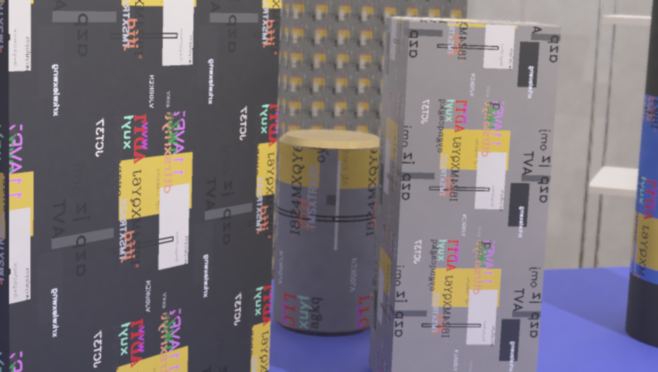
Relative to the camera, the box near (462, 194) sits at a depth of 0.609 m.
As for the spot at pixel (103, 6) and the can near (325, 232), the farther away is the can near (325, 232).
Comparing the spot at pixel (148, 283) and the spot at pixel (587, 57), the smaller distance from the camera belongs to the spot at pixel (148, 283).
